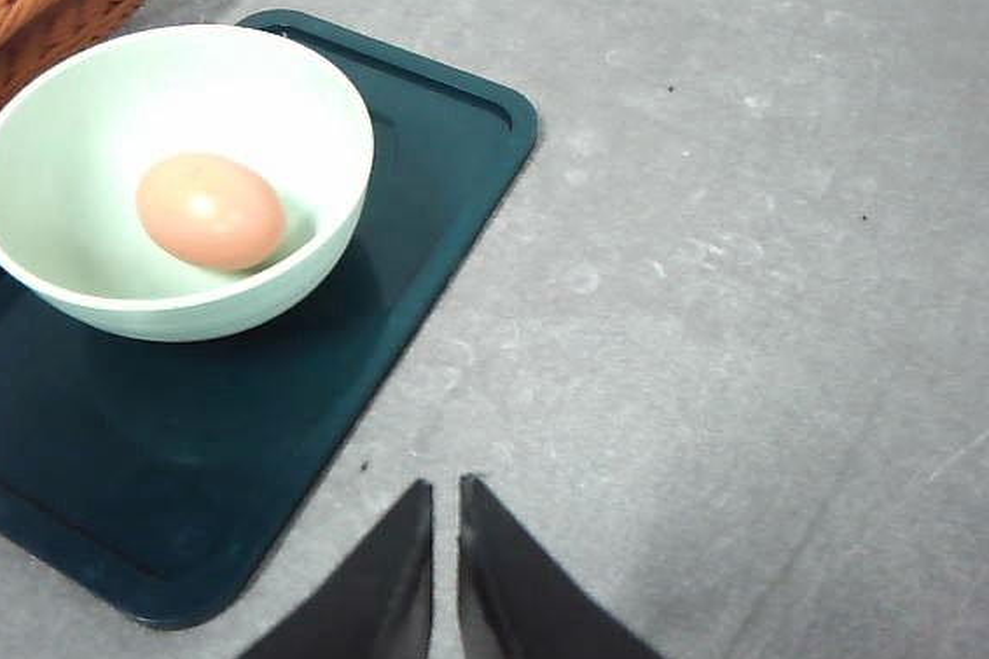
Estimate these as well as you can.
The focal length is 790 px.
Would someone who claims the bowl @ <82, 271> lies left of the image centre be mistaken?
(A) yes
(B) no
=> B
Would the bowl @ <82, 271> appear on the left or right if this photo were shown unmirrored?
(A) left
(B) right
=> A
